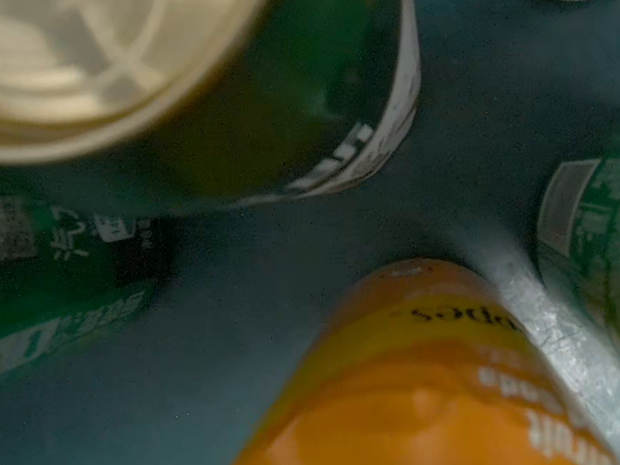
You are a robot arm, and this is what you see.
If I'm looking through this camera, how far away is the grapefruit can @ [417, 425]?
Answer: 5.4 centimetres.
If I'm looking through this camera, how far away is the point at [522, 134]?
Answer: 14.1 centimetres.
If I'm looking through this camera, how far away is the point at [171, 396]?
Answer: 18.0 centimetres.
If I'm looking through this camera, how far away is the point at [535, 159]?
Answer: 14.1 centimetres.
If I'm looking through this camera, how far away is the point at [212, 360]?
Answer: 17.5 centimetres.
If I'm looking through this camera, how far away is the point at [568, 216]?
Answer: 10.3 centimetres.
